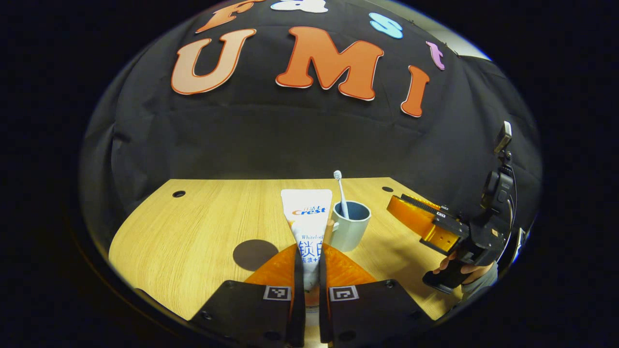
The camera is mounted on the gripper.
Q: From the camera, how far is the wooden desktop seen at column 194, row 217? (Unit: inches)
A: 14.0 inches.
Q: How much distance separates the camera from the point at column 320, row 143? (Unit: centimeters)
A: 60.7 centimeters.
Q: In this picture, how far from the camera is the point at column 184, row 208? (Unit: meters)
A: 0.380 meters.
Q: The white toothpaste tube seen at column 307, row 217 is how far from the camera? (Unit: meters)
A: 0.115 meters.
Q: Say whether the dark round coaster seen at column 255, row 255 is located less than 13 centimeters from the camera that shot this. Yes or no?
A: No.
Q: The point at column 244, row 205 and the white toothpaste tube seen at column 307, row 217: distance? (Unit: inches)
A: 16.6 inches.
